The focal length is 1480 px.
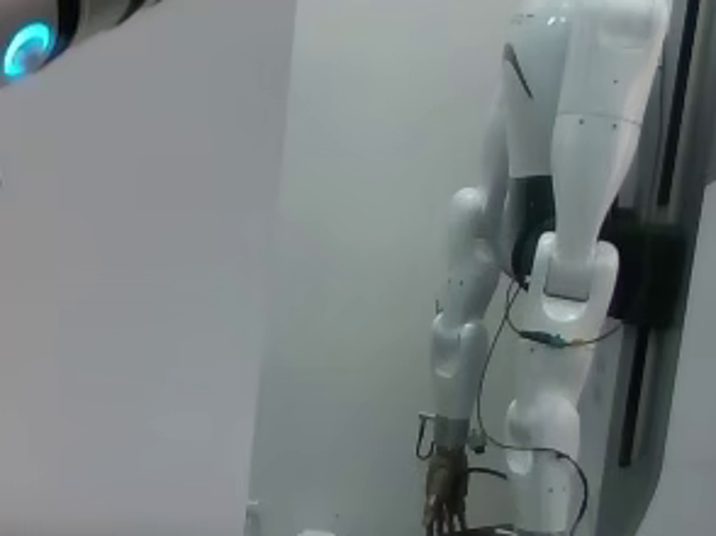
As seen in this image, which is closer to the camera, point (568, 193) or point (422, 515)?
point (568, 193)

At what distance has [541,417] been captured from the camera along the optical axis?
6.133ft

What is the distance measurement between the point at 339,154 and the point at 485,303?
0.433 metres

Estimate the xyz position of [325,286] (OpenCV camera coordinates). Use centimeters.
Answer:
(-5.8, 3.2, 263.4)

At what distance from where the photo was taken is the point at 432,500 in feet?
8.088

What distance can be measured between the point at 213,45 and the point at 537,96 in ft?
4.263

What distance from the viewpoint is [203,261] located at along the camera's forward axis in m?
0.779

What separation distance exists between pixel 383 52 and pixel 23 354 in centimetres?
185.8

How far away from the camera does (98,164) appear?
2.520 ft

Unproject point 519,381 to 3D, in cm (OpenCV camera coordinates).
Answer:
(20.1, 14.3, 188.8)

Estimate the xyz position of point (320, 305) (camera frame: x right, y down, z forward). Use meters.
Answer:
(-0.066, 0.067, 2.639)

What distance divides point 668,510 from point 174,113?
1.455 meters

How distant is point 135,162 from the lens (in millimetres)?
769

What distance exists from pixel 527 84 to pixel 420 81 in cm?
56.1

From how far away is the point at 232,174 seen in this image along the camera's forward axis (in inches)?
30.49

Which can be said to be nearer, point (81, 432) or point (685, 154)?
point (81, 432)

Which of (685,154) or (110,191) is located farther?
(685,154)

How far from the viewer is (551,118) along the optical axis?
1997 millimetres

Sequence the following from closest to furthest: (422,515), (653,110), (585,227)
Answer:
(585,227), (653,110), (422,515)

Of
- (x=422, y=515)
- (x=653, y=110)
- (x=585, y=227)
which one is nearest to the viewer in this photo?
(x=585, y=227)

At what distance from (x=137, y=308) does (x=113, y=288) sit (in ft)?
0.054

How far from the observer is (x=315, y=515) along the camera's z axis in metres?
2.697

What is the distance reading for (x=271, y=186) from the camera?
775mm
